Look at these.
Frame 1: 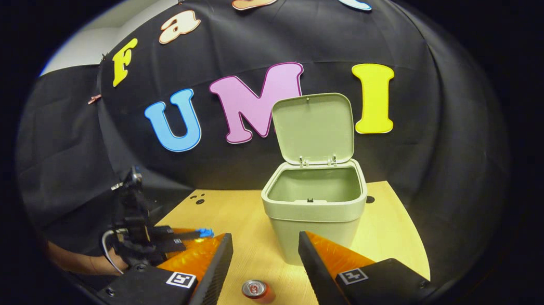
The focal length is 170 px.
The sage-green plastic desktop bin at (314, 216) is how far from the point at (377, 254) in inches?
12.1 inches
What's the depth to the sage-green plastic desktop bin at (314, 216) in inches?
9.8 inches
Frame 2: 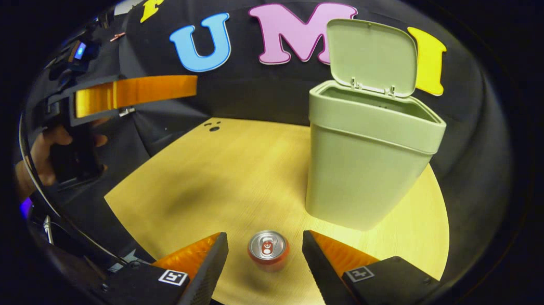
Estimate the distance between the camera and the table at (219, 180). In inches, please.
17.8 inches
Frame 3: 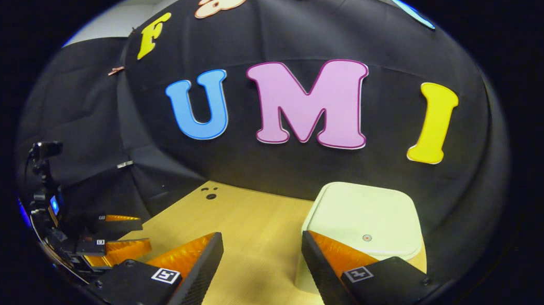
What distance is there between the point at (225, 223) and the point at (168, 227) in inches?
10.0 inches
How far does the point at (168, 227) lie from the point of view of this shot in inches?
20.8 inches
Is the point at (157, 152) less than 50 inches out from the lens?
yes
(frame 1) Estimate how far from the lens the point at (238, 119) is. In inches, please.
24.0 inches
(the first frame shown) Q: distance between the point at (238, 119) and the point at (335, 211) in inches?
19.8 inches
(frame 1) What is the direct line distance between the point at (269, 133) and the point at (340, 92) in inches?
12.1 inches
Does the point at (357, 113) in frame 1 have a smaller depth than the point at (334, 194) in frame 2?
no
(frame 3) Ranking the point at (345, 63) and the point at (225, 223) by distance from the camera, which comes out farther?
the point at (225, 223)
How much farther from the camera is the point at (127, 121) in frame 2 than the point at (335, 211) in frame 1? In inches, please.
17.6 inches
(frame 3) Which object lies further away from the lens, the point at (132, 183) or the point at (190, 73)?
the point at (132, 183)
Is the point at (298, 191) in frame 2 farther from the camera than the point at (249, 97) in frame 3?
no
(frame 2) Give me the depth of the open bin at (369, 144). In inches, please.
6.8 inches
